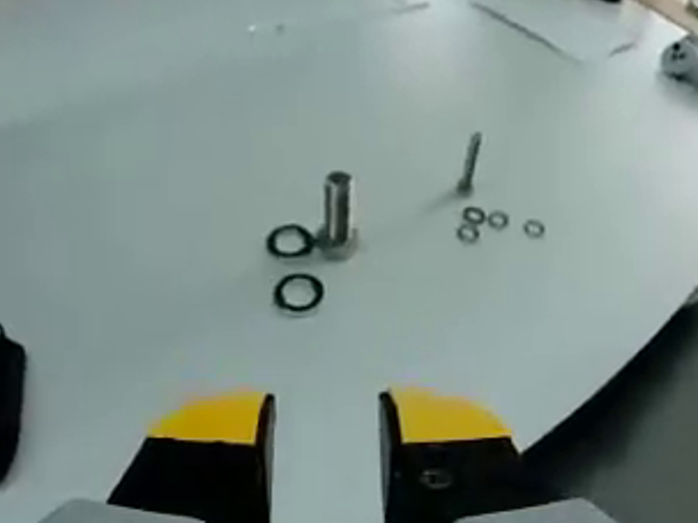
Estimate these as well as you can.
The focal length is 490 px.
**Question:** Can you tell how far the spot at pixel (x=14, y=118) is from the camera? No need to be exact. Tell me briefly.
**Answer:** The spot at pixel (x=14, y=118) lies at roughly 48 cm from the camera.

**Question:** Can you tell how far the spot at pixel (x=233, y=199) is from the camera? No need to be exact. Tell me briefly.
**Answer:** The spot at pixel (x=233, y=199) lies at roughly 41 cm from the camera.

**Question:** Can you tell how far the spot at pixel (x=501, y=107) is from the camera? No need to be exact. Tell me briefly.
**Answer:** The spot at pixel (x=501, y=107) lies at roughly 52 cm from the camera.

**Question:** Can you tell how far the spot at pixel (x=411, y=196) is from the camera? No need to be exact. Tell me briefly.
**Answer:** The spot at pixel (x=411, y=196) lies at roughly 42 cm from the camera.

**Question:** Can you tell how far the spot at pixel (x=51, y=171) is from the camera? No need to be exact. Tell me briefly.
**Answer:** The spot at pixel (x=51, y=171) lies at roughly 42 cm from the camera.

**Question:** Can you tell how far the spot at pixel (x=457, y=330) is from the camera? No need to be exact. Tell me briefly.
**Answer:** The spot at pixel (x=457, y=330) lies at roughly 33 cm from the camera.

